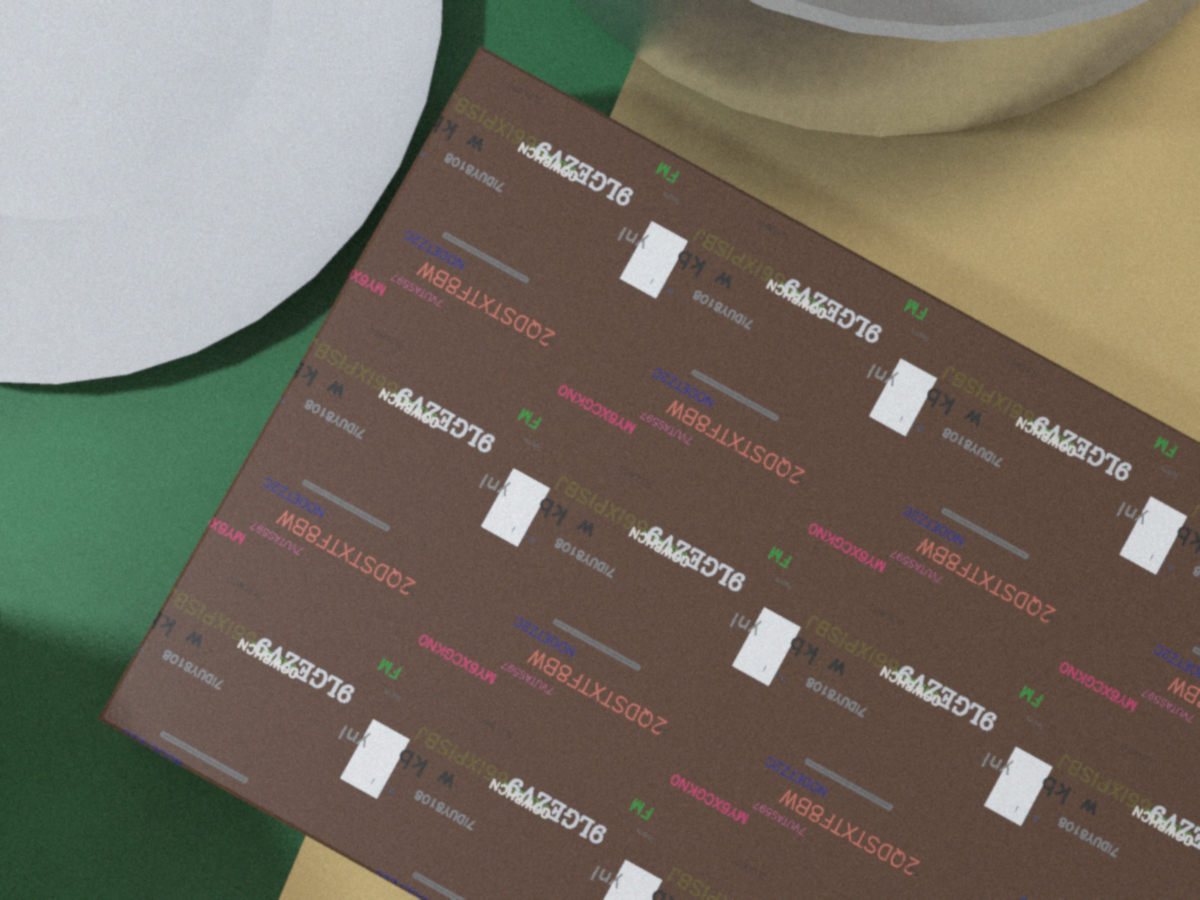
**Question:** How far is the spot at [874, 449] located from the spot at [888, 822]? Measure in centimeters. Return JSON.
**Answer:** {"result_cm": 7.6}

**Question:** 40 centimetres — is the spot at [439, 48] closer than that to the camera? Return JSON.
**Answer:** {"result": false}

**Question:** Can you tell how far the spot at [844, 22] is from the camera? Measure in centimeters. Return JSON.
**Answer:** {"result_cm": 68.7}

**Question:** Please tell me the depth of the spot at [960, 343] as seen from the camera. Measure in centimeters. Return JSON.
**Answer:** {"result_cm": 73.6}

